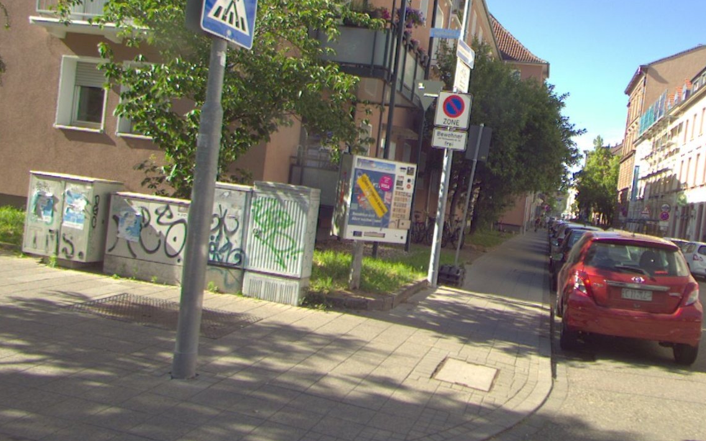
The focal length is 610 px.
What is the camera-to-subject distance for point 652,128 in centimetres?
5176

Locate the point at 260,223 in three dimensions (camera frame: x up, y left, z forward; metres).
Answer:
(-0.04, 1.10, 7.72)

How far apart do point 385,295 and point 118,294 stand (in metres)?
3.21

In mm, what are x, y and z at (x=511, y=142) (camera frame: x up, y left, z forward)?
(2385, -5041, 19005)

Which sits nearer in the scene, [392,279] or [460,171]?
[392,279]

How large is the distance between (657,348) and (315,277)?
192 inches

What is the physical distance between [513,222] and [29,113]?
120 ft

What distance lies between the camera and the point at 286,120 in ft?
26.2

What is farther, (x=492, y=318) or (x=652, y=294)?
(x=492, y=318)

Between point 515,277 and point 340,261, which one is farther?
point 515,277

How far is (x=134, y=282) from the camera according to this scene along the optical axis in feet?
26.5

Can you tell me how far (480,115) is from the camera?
61.6 feet

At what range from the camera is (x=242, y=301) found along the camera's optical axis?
7.54 metres

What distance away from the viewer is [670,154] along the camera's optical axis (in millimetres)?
49294

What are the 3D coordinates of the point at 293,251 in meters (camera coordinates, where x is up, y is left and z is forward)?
(-0.35, 0.70, 7.57)

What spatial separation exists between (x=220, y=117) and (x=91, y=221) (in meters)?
2.44

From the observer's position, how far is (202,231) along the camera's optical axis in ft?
26.1

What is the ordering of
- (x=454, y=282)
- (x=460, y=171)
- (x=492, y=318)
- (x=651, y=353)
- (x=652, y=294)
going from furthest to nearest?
(x=460, y=171)
(x=454, y=282)
(x=492, y=318)
(x=651, y=353)
(x=652, y=294)

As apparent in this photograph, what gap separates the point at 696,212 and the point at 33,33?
38388 millimetres

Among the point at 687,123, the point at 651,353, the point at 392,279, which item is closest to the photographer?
the point at 651,353

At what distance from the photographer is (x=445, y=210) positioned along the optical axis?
3135 cm

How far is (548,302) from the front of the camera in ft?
37.3

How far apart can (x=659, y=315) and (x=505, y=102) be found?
14.1 meters
